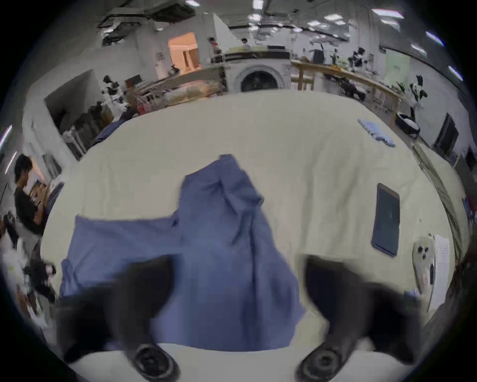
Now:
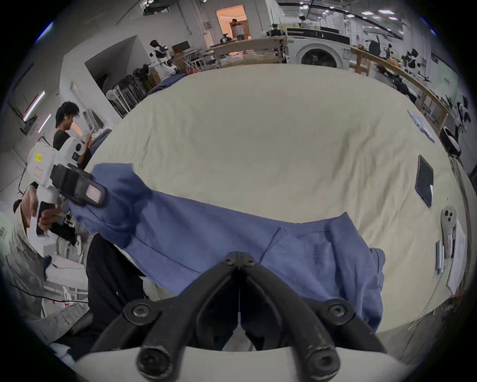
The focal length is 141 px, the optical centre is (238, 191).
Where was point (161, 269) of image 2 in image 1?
out of view
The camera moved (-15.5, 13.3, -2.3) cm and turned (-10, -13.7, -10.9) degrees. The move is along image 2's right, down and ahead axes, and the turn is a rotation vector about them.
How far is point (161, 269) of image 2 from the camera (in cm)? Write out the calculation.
Same point in image 1: out of view, so can't triangulate
Depth by eye ≈ 18.0 cm
